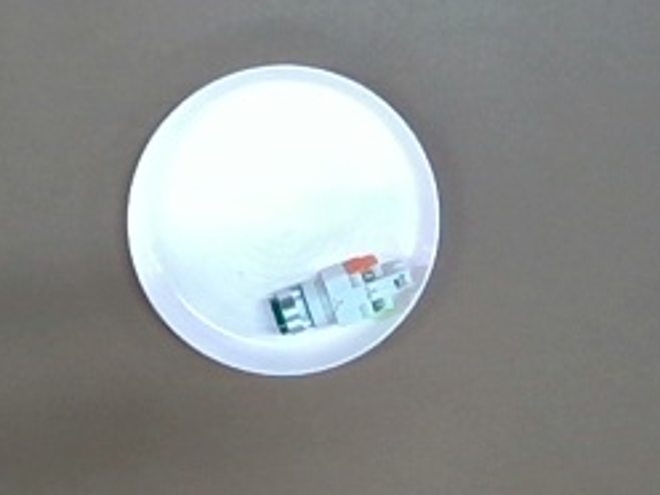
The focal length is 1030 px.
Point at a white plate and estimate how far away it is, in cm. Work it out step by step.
Location: (280, 174)
Endpoints: (129, 220), (437, 220)
Size in the image = 437 − 129 = 308 px
Physical size ≈ 18.4 cm
Distance = focal length × physical size / size in the image = 1030 × 18.4 / 308 = 61.5 cm
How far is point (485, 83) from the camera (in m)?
0.615
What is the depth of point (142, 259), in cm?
61.9
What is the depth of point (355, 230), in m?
0.623
